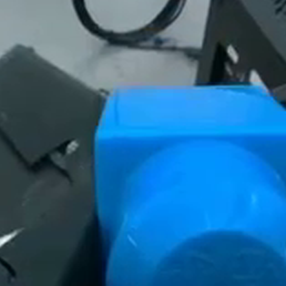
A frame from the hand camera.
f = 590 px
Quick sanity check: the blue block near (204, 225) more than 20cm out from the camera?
no

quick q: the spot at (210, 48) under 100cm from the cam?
yes

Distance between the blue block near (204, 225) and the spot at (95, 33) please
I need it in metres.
approx. 1.349m

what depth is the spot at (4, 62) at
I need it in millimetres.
approx. 723mm

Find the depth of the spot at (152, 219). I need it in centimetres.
approx. 7.9cm

